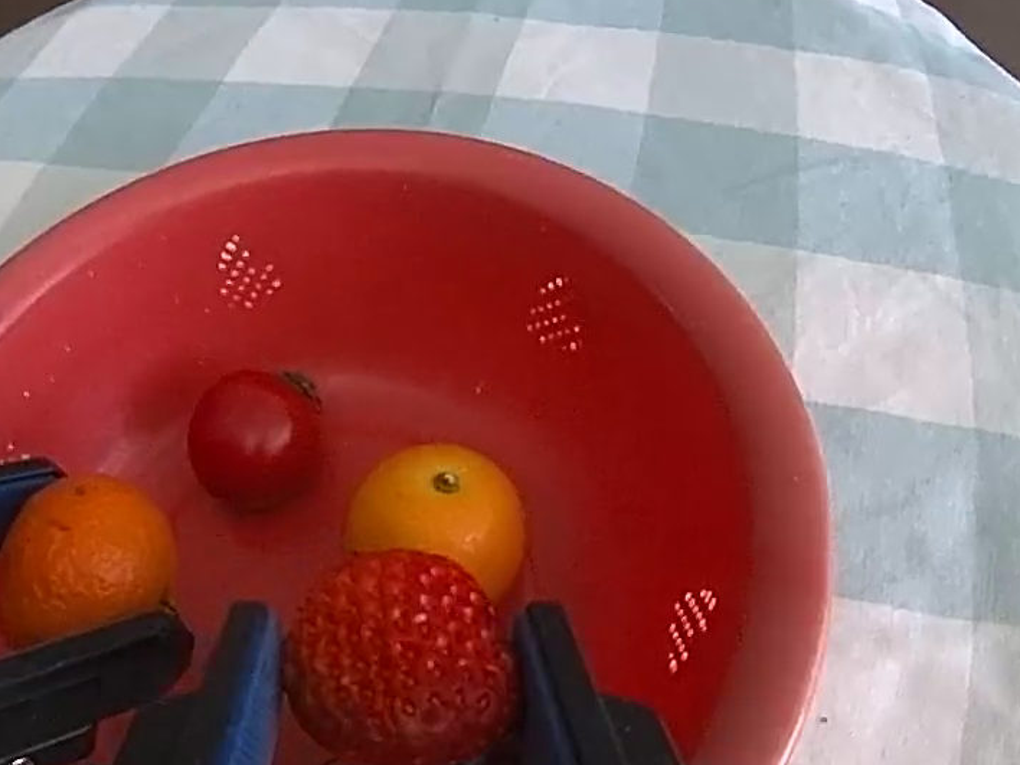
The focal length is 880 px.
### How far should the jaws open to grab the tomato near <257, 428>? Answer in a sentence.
It measures about 3.2cm.

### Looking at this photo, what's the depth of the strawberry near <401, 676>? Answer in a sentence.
The camera is 11.1cm from the strawberry near <401, 676>.

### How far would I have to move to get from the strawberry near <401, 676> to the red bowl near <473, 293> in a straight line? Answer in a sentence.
My estimate is 12.0cm.

